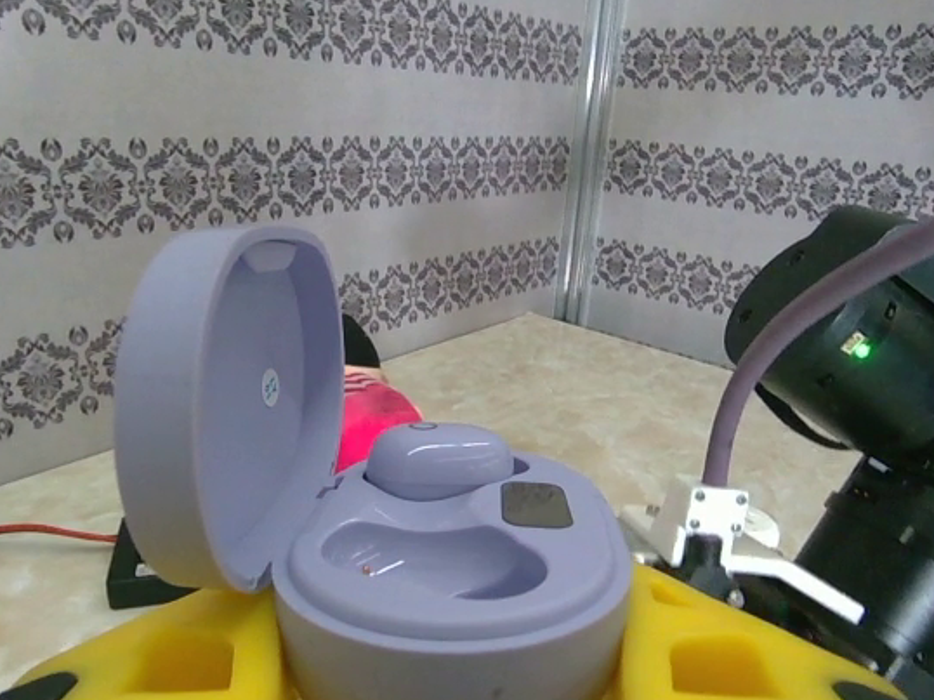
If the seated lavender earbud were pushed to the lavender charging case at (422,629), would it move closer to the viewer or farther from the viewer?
closer
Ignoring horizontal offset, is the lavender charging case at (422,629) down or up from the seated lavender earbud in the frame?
down
